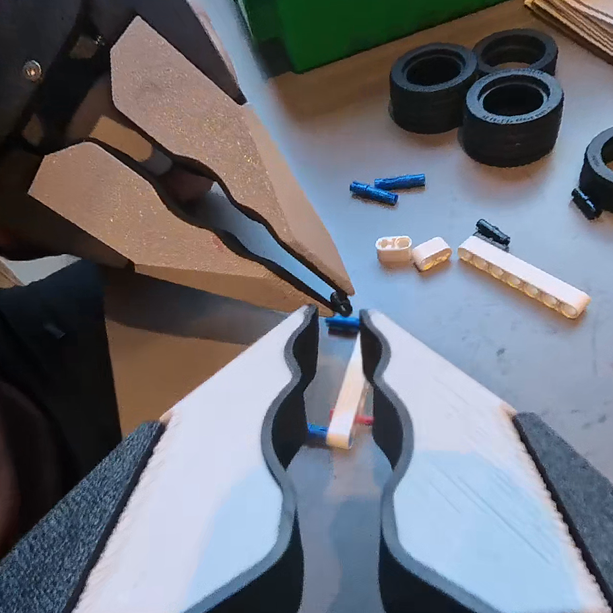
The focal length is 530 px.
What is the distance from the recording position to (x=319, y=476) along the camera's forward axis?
0.18 metres

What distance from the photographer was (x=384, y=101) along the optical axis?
302 mm

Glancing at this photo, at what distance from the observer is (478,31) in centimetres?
32.4

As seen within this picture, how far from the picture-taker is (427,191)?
0.25 m

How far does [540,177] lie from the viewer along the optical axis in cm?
24.0

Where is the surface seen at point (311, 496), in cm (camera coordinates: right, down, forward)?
(0.3, 6.6, 17.4)

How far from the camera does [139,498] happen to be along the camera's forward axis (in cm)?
7.8

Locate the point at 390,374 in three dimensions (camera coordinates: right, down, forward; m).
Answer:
(0.018, 0.015, 0.106)

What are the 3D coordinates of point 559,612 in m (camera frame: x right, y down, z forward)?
(0.031, 0.037, 0.058)

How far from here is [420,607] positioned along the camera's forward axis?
0.215 ft

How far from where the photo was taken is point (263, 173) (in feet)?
0.55

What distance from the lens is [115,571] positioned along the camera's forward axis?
0.07 metres
